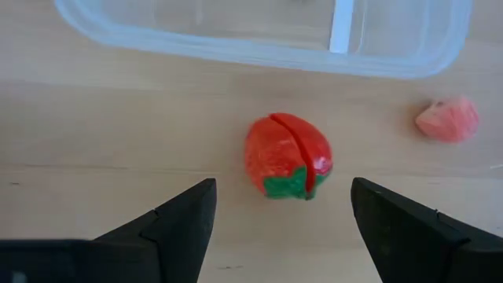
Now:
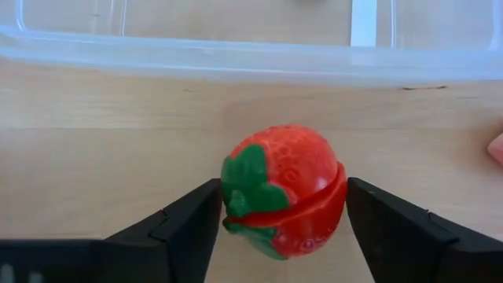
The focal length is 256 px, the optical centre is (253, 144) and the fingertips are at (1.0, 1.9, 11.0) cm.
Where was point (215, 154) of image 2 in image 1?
[222, 115]
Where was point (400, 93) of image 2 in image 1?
[361, 79]
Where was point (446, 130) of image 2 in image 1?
[389, 106]
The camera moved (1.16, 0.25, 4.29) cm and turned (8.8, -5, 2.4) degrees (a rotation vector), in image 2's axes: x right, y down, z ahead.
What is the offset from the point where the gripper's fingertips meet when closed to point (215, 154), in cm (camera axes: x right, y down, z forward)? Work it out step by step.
Match in image 1: (222, 115)
Lens distortion: small
Corrected for the turn = (222, 115) rotated by (-8.8, 5, -2.4) degrees = (244, 155)
Shift in x = 244 - 215 = 29 px
Pixels from centre = 244 - 253 = -9 px
Depth = (focal length * move right - pixels from centre * move ahead) / shift = (256 * 1.16 - (-9) * 4.29) / 29 = (296.96 - (-38.61)) / 29 = 335.57 / 29 = 11.6 cm
Right of the camera = (x - centre x) * depth / focal length = (215 - 253) * 11.6 / 256 = -1.7 cm
Down from the camera = (y - centre y) * depth / focal length = (154 - 144) * 11.6 / 256 = 0.5 cm
From the fingertips = (right, down, depth) - fingertips = (-1.7, 0.5, 11.6) - (1.0, 1.9, 11.0) = (-2.7, -1.4, 0.6) cm
Between the fingers? maybe
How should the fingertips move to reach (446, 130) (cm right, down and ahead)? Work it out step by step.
Match in image 1: (389, 106)
Lens distortion: small
Corrected for the turn = (389, 106) rotated by (-8.8, 5, -2.4) degrees = (416, 138)
Shift in x = 416 - 446 = -30 px
Pixels from centre = 416 - 253 = 163 px
Depth = (focal length * move right - pixels from centre * move ahead) / shift = (256 * 1.16 - 163 * 4.29) / (-30) = (296.96 - 699.27) / (-30) = -402.31 / (-30) = 13.4 cm
Right of the camera: about 10.3 cm
Down from the camera: about -0.7 cm
From the fingertips = (right, down, depth) - fingertips = (10.3, -0.7, 13.4) - (1.0, 1.9, 11.0) = (9.3, -2.6, 2.4) cm
Between the fingers? no
